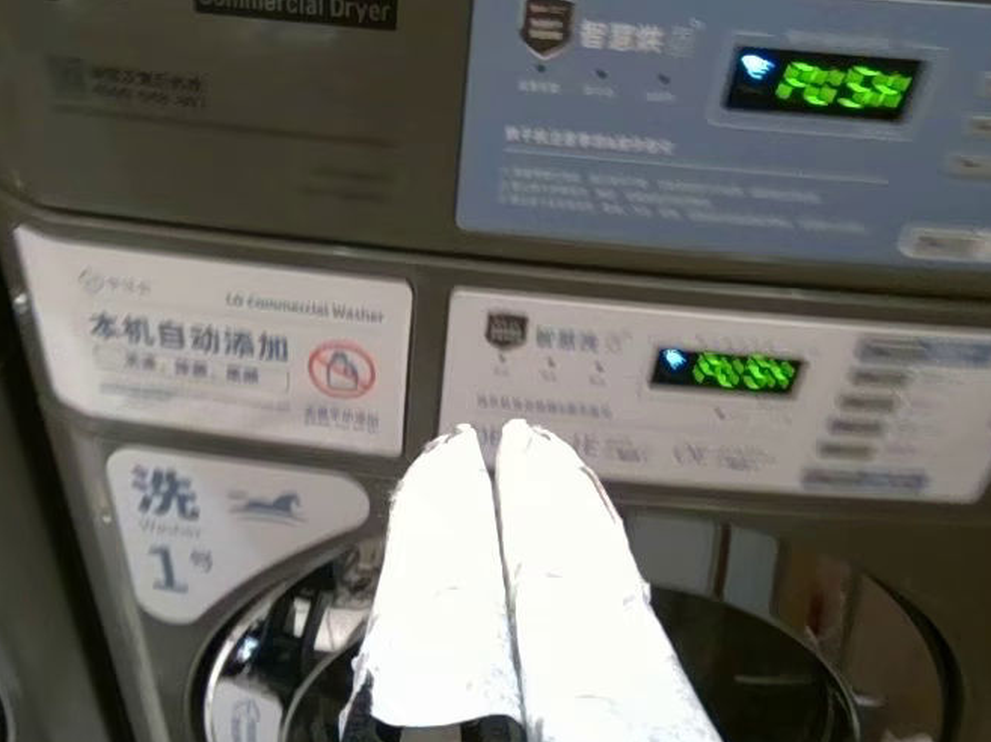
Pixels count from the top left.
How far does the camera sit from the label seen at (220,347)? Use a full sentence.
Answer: Along the camera's viewing axis, the label seen at (220,347) is 484mm out.
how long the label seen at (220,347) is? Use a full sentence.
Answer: Tip to tip, the label seen at (220,347) measures about 188mm.
